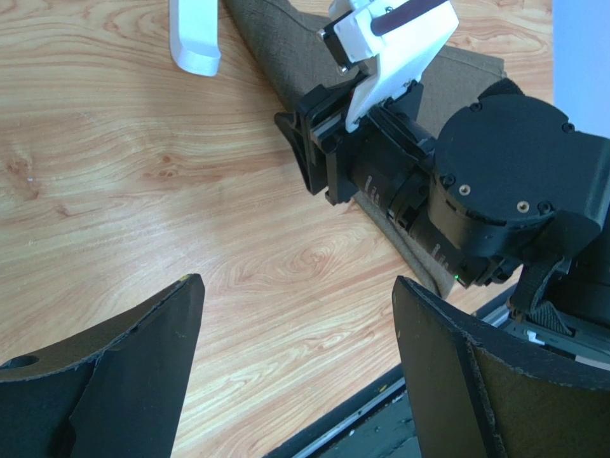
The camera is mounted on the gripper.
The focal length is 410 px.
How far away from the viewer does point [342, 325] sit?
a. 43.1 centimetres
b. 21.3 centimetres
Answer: a
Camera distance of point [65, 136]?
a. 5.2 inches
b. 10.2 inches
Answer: b
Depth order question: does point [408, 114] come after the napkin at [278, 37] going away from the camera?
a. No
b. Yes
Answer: a
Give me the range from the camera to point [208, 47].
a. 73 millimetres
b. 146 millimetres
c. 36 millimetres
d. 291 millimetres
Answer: d
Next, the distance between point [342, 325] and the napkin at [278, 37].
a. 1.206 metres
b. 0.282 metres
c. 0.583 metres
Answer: b
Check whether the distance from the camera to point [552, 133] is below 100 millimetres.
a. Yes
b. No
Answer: b
